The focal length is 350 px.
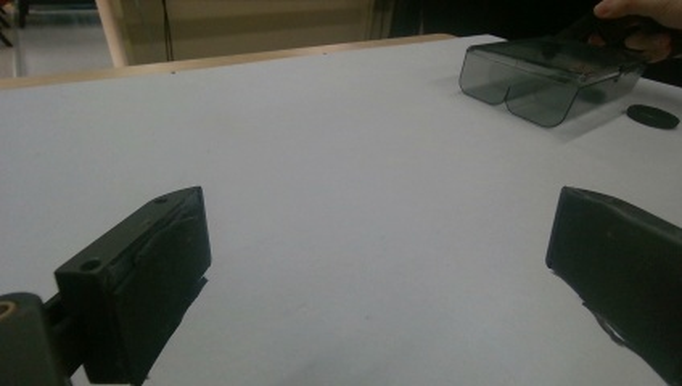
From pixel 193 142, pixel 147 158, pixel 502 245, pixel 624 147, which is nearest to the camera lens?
pixel 502 245

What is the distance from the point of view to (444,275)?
17.4cm

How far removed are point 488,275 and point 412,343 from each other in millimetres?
60

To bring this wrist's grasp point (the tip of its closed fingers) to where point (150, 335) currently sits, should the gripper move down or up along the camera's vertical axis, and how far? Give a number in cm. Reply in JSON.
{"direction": "down", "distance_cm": 2.5}

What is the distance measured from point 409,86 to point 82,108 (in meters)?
0.322

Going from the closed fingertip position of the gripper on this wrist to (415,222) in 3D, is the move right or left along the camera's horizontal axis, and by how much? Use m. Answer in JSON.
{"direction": "right", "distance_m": 0.034}

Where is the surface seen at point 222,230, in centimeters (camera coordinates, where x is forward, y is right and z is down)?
(18.5, -6.3, 2.0)

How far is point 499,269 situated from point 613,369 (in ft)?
0.193

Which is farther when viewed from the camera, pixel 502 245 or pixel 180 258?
pixel 502 245

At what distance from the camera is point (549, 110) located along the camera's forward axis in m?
0.331

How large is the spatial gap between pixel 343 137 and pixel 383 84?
14.9 centimetres

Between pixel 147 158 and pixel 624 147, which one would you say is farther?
pixel 624 147

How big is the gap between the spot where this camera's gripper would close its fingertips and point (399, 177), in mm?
137

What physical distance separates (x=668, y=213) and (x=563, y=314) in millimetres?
146

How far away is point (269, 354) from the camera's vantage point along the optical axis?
133 mm

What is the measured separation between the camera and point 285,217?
0.198 meters

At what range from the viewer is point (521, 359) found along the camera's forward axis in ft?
0.463

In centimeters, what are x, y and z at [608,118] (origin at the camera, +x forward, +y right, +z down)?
(38.1, 29.4, -8.3)

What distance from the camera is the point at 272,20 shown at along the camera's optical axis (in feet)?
4.318

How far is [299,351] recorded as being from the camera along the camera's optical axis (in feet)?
0.444

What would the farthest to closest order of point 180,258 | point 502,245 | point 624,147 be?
point 624,147
point 502,245
point 180,258

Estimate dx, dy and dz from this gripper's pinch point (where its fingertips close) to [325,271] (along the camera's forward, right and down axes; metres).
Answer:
(0.058, -0.017, 0.036)

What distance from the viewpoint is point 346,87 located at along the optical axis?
0.385 metres

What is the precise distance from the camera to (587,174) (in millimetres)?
271

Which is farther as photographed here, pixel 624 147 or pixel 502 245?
pixel 624 147

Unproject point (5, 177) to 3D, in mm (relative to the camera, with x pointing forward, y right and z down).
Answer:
(204, -197, -9)

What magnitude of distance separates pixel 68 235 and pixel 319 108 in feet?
0.725
